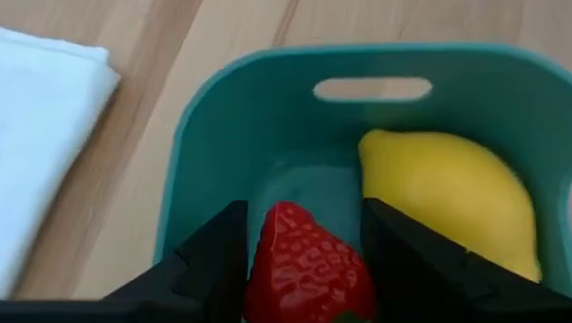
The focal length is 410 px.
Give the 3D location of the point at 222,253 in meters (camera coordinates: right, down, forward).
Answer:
(-0.011, 0.016, 0.072)

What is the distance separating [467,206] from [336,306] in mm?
49

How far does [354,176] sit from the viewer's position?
0.154 m

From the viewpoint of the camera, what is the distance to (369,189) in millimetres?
127

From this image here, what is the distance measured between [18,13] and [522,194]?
244 mm

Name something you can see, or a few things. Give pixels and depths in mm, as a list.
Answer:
- lemon [452, 201]: 112 mm
- red strawberry [304, 270]: 88 mm

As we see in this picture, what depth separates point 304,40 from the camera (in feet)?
0.587

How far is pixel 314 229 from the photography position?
9.9 centimetres

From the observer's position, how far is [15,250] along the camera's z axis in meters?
0.157

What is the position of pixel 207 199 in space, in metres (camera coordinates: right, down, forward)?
(-0.024, 0.011, 0.122)

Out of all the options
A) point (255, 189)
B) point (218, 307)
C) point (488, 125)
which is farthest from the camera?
point (255, 189)

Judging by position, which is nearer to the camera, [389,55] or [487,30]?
[389,55]

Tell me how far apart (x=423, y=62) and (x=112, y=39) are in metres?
0.151

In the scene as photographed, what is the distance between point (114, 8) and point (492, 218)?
0.190m

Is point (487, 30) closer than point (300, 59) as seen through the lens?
No

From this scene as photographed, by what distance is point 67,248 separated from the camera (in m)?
0.164

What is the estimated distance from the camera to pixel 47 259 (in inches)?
6.43

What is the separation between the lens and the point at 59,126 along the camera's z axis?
16.9 cm
